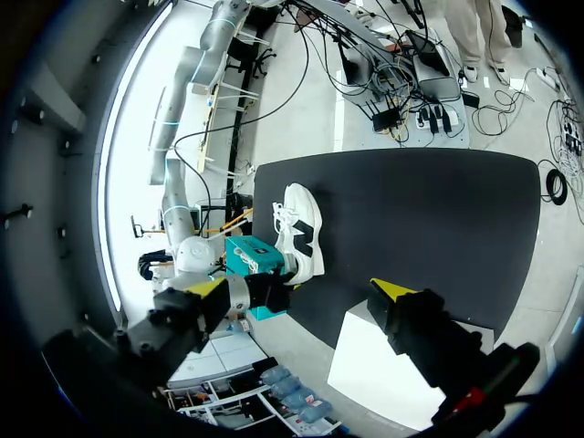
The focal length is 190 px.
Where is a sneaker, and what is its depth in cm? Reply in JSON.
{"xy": [297, 216], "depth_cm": 54.1}
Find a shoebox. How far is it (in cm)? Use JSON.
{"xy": [250, 255], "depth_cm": 76.4}
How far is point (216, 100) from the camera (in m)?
2.433
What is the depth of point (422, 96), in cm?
78.8
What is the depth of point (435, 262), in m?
0.354
